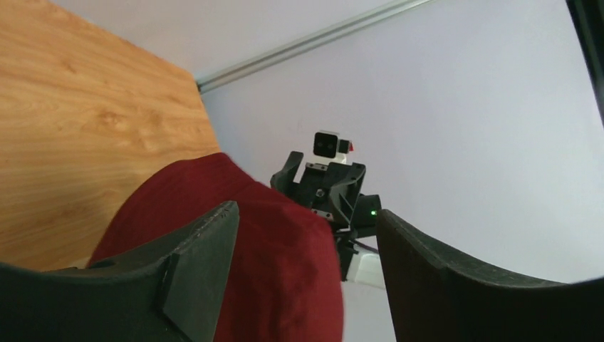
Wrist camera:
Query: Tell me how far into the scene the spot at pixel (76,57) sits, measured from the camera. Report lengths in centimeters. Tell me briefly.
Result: The depth is 38.4 cm.
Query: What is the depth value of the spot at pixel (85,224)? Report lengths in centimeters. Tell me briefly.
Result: 31.5 cm.
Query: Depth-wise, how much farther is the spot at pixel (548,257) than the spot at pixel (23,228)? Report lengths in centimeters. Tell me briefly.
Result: by 56.2 cm
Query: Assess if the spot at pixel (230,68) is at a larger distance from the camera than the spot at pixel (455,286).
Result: Yes.
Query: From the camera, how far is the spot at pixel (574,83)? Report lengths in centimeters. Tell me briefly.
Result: Close to 76.5 cm.
